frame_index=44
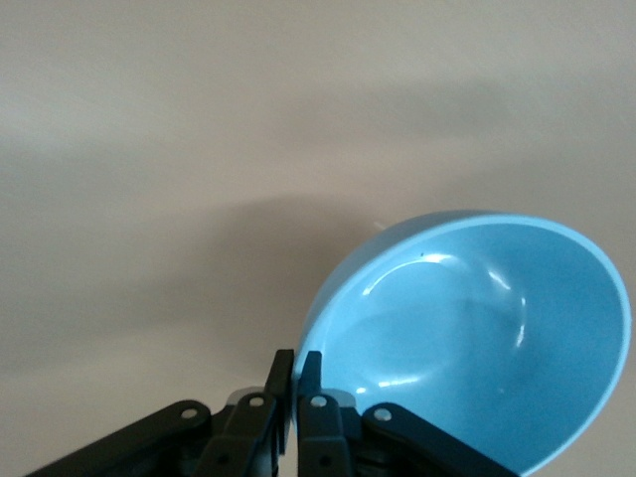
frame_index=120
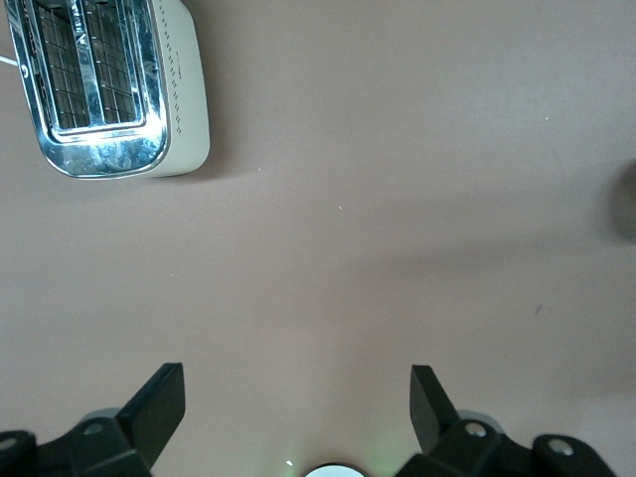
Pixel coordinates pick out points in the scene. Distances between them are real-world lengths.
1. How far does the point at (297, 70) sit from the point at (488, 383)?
About 604 millimeters.
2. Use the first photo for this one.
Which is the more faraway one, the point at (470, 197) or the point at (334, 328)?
The point at (470, 197).
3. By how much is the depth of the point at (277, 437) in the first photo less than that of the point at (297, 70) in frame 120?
449 millimeters.
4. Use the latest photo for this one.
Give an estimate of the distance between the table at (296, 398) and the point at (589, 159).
About 616 millimeters.
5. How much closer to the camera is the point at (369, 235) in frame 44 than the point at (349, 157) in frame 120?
338 millimeters.
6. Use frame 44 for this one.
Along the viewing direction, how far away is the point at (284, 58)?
About 218 millimeters.
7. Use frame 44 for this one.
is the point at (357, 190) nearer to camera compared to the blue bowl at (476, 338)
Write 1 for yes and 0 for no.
0
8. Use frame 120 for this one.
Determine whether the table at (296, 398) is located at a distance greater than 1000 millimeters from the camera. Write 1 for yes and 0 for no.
0
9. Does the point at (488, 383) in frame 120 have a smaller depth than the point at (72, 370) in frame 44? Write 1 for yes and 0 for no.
0
